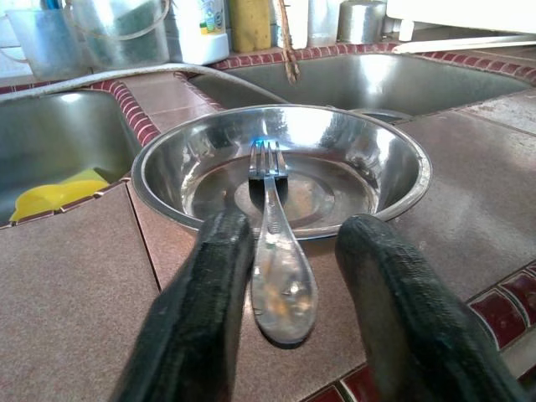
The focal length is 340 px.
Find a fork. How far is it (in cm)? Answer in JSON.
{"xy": [283, 285], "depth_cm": 9.9}
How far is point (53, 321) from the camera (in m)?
0.125
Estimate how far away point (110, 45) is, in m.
0.413
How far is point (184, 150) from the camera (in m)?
0.204
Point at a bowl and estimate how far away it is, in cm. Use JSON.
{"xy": [353, 163], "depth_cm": 21.0}
